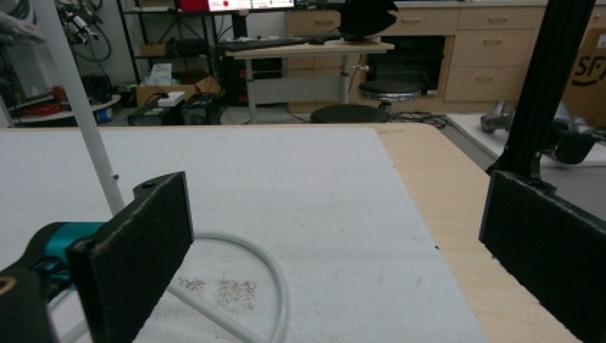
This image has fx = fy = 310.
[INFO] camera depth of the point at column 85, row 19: 2616 millimetres.
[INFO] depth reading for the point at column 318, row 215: 253 millimetres.
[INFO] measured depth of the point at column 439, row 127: 2379 millimetres.
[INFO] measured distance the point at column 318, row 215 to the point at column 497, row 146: 2092 millimetres.
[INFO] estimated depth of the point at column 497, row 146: 1952 millimetres.
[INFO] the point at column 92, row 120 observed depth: 115 millimetres.
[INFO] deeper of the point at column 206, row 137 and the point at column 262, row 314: The point at column 206, row 137.
